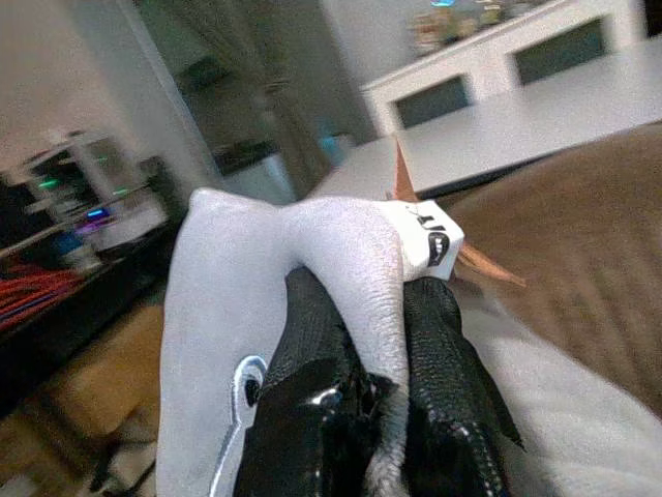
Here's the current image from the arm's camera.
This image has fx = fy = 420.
The distance from the camera to the grey fabric at (357, 269) is 3 inches.
From the lens, point (278, 281) is about 4 inches away.
The depth at point (183, 267) is 6 inches.
The camera's distance to point (412, 291) comes out to 3 inches.
The camera's distance to point (416, 318) comes out to 3 inches.
Point (232, 385) is at a depth of 5 inches.
Comparing point (320, 340) and point (232, 399), the smaller distance from the camera belongs to point (320, 340).
